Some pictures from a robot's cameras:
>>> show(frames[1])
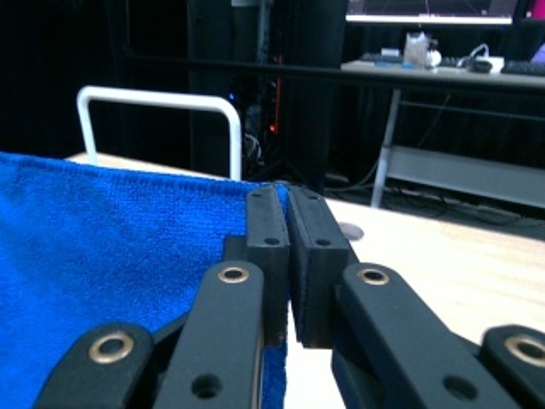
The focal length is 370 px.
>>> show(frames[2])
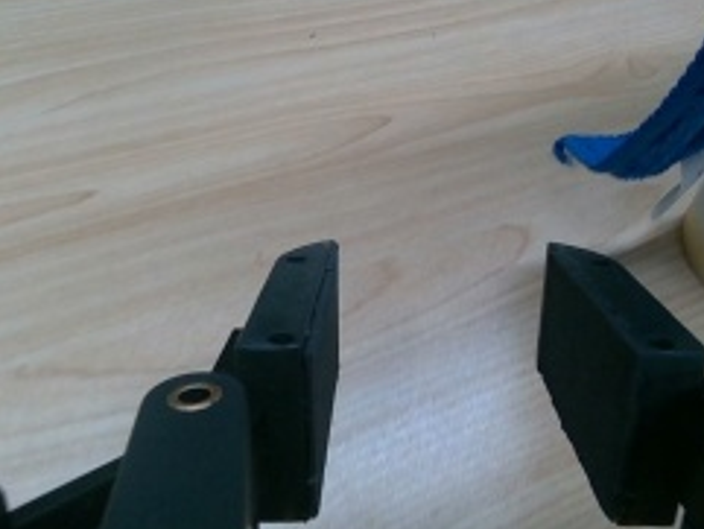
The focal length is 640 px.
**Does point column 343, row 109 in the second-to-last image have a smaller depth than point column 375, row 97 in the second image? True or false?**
false

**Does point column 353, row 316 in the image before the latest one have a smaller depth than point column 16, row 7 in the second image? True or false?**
true

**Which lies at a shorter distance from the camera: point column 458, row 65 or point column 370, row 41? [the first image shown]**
point column 458, row 65

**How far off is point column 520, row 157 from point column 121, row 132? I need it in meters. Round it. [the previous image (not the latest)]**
1.8 meters

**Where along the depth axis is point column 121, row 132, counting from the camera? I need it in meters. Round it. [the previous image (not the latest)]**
1.5 meters

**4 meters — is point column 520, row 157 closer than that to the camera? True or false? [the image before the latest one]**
true

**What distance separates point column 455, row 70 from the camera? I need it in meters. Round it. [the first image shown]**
1.2 meters

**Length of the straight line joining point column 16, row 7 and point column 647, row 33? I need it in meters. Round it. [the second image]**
0.3 meters

